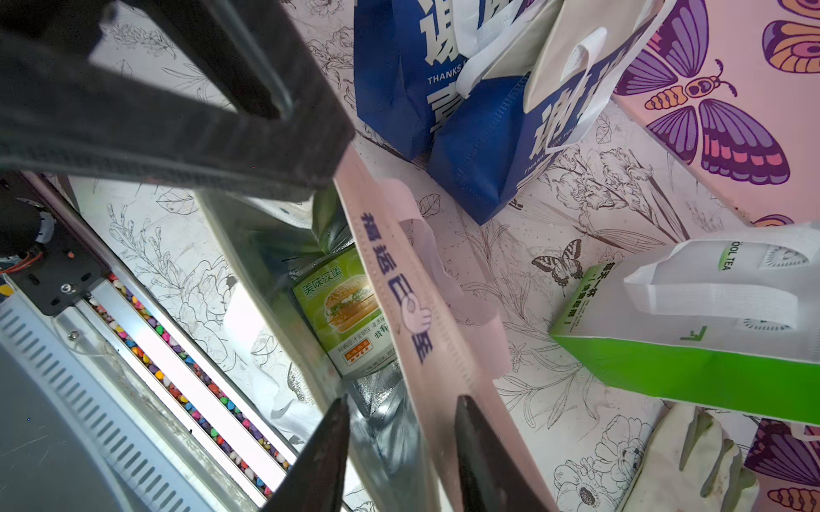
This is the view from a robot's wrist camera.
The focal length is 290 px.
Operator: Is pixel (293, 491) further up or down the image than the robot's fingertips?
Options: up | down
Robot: down
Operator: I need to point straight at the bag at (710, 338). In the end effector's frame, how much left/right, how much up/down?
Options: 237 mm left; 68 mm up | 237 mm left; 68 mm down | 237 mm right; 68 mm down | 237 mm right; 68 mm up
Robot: 237 mm right; 68 mm down
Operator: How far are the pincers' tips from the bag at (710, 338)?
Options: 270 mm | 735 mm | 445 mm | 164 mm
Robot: 270 mm
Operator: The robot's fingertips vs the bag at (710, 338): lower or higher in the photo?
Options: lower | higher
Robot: lower
